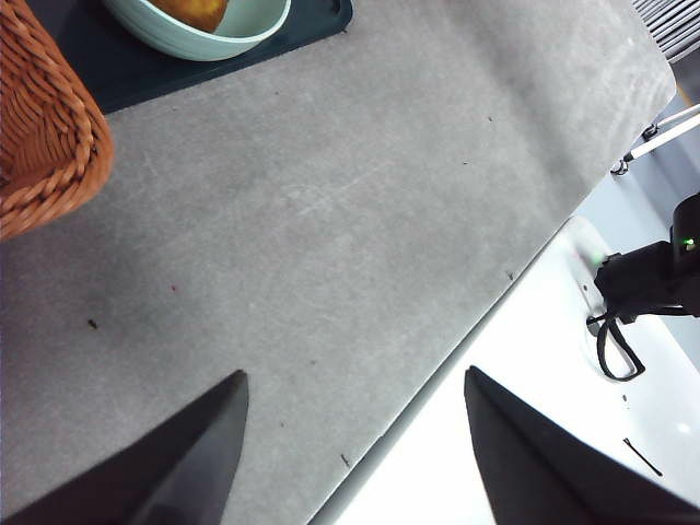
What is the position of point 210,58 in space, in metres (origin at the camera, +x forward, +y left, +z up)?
(0.308, 0.091, 0.126)

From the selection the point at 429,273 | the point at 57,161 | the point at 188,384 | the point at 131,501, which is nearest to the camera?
the point at 131,501

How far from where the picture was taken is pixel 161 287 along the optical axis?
270mm

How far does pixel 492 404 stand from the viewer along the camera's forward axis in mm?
100

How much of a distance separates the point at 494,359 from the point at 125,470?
34.2cm

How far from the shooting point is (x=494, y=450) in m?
0.100

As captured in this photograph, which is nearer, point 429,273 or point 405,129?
point 429,273

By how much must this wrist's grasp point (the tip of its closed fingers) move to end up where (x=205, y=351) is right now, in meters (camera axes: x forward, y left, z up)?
(0.149, 0.085, -0.019)

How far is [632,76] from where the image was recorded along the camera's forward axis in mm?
707

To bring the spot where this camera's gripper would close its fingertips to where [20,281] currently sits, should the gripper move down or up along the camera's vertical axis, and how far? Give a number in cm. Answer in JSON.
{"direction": "up", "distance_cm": 2.1}

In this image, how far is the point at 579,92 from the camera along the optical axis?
60.3 centimetres

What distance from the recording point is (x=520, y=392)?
0.389 meters

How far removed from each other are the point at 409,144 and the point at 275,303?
189 millimetres

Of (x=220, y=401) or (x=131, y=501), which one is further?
(x=220, y=401)

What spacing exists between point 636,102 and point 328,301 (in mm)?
591

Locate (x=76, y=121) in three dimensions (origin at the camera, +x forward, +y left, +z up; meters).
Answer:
(0.212, 0.120, 0.060)

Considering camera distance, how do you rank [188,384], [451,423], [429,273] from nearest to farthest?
[188,384] → [451,423] → [429,273]

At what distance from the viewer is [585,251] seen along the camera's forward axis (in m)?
0.499

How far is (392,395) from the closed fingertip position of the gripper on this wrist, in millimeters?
215

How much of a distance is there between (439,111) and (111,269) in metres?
0.309

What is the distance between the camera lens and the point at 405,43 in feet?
1.479

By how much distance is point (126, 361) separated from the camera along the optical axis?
0.250 m

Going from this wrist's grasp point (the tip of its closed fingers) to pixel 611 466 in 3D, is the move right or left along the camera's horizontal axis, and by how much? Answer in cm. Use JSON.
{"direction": "right", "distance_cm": 3.9}

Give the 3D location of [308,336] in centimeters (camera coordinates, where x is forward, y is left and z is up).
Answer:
(30.9, 3.1, -4.6)

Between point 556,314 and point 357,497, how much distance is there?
0.248 metres

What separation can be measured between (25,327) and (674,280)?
462 millimetres

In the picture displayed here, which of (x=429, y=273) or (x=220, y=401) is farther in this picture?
(x=429, y=273)
